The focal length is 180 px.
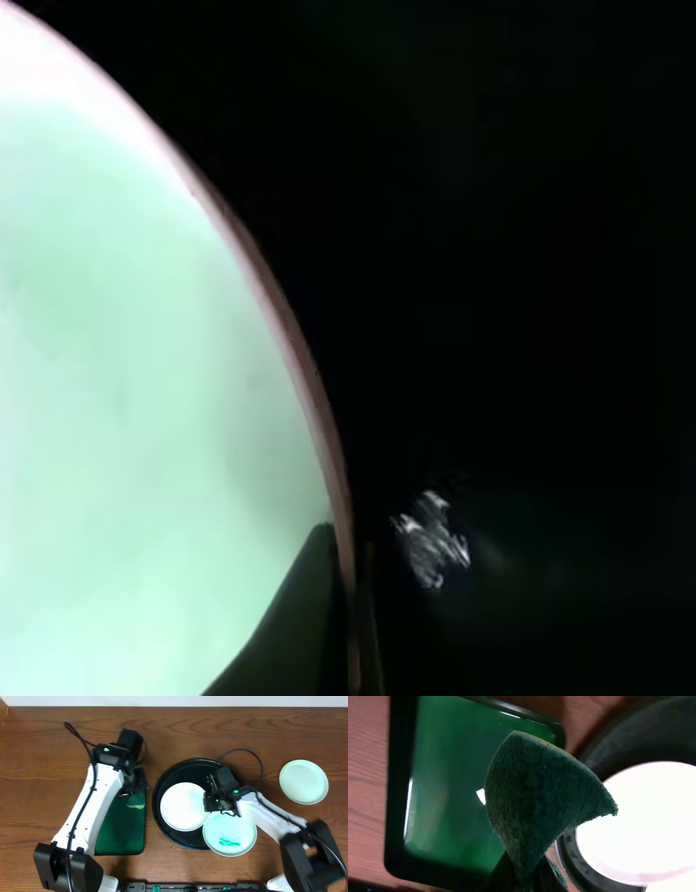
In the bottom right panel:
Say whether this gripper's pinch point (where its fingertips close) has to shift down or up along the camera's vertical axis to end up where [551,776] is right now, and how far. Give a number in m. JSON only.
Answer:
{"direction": "up", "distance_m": 0.041}

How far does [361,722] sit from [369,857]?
0.215 metres

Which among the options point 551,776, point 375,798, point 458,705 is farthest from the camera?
point 375,798

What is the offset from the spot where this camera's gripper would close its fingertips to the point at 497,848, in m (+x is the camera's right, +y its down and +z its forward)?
(-0.040, 0.052, 0.184)

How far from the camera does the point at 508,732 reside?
0.220 metres

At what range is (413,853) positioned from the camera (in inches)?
11.01

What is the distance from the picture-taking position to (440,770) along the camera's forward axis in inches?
9.36

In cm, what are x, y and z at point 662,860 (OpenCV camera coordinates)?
(21.9, 10.3, 27.4)

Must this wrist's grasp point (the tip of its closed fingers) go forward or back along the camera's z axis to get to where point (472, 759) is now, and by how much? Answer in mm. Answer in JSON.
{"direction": "forward", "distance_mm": 137}

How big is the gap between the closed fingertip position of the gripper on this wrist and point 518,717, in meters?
0.175

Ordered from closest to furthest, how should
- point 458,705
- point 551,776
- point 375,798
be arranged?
1. point 551,776
2. point 458,705
3. point 375,798

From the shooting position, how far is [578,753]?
0.231 meters

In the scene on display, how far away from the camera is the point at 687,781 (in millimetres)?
230

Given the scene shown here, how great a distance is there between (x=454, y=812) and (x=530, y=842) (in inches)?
8.40

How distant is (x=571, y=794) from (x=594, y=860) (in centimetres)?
24.3

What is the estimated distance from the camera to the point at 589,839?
0.264m

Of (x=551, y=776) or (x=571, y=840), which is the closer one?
(x=551, y=776)

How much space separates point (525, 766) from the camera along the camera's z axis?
74 mm

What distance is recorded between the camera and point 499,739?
0.733 feet

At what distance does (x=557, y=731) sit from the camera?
222 mm

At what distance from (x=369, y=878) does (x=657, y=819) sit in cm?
47.9

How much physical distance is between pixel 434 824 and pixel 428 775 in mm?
76

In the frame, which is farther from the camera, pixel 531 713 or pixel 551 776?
pixel 531 713

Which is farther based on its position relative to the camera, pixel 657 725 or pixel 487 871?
pixel 487 871

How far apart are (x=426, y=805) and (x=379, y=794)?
0.070 metres

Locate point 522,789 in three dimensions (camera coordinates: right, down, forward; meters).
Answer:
(-0.001, -0.002, 0.073)

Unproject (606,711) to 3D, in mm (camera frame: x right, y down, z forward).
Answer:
(101, -101, 214)
